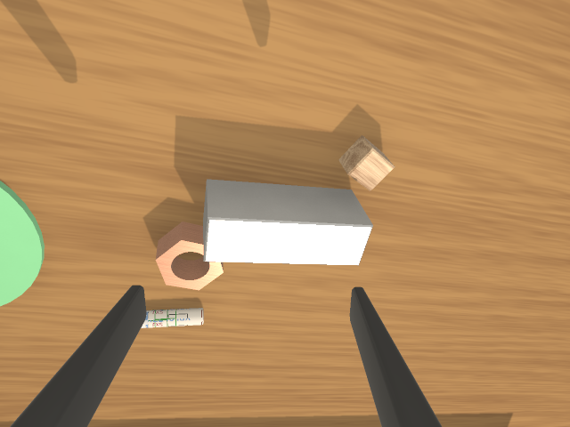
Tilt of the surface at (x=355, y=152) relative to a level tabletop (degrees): 90
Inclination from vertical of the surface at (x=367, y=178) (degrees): 90
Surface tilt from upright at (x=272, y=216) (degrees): 2
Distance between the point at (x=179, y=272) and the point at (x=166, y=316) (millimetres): 41
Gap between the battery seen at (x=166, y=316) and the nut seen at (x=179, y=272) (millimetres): 29
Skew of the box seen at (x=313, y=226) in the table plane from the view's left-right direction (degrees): 10
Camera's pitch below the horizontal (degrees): 54
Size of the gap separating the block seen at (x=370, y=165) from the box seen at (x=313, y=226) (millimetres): 9
